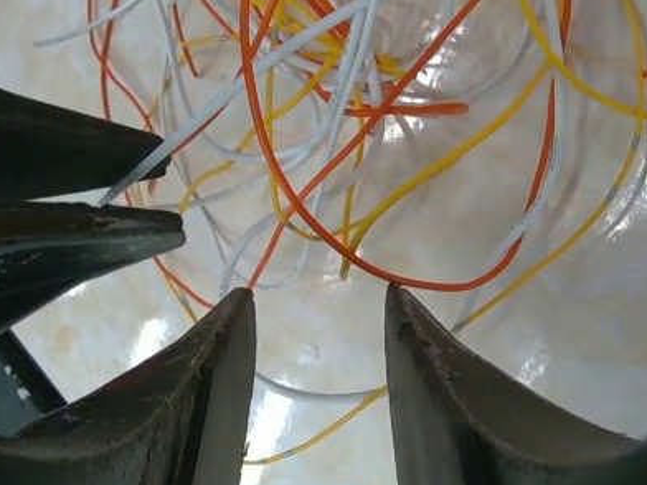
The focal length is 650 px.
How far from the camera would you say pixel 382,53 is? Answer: ~20.3 cm
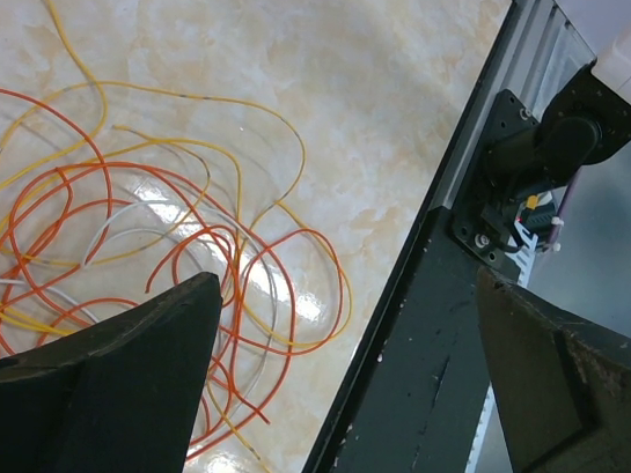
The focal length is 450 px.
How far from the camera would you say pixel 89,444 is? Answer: ~7.8 cm
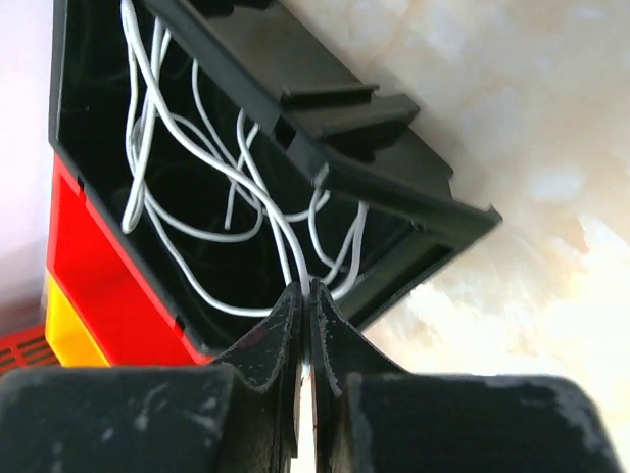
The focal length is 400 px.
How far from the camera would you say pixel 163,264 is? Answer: ~19.2 cm
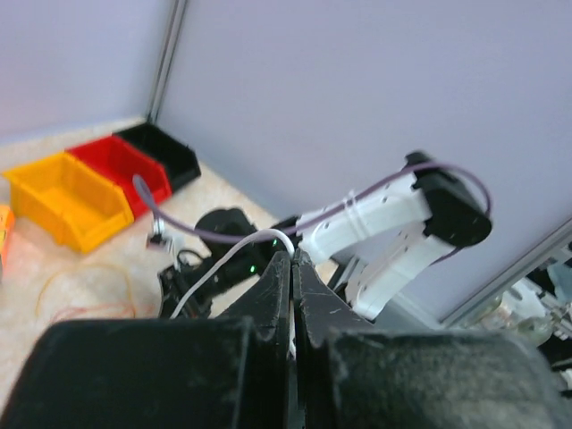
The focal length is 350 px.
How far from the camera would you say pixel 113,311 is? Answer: ~56.3 cm
